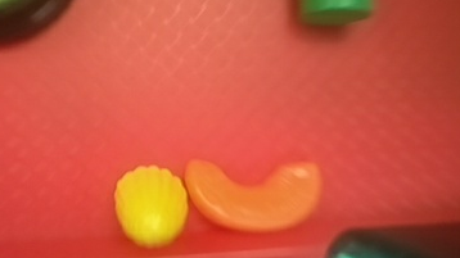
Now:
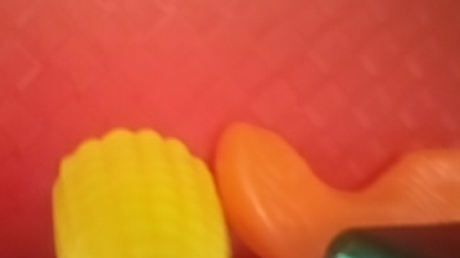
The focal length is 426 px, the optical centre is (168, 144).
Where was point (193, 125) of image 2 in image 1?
[172, 161]
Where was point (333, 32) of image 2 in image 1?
[235, 113]
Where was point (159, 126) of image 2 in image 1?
[157, 163]
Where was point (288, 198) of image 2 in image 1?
[216, 190]
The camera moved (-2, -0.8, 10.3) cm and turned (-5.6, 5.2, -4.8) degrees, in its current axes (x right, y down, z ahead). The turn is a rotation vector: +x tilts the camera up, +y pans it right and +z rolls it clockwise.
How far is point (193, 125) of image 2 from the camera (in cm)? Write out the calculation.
In image 1: (172, 161)
Lens distortion: small
Without the rotation = (172, 161) rotated by (5.6, -5.2, 4.8) degrees = (134, 118)
Shift in x = 134 - 193 = -59 px
Pixels from centre = 134 - 168 = -34 px
Depth = (focal length * move right - pixels from centre * move ahead) / shift = (426 * (-2) - (-34) * 10.3) / (-59) = (-852 - (-350.2)) / (-59) = -501.8 / (-59) = 8.5 cm
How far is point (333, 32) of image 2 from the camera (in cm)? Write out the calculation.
In image 1: (235, 113)
Lens distortion: small
Without the rotation = (235, 113) rotated by (5.6, -5.2, 4.8) degrees = (200, 75)
Shift in x = 200 - 333 = -133 px
Pixels from centre = 200 - 168 = 32 px
Depth = (focal length * move right - pixels from centre * move ahead) / shift = (426 * (-2) - 32 * 10.3) / (-133) = (-852 - 329.6) / (-133) = -1181.6 / (-133) = 8.9 cm
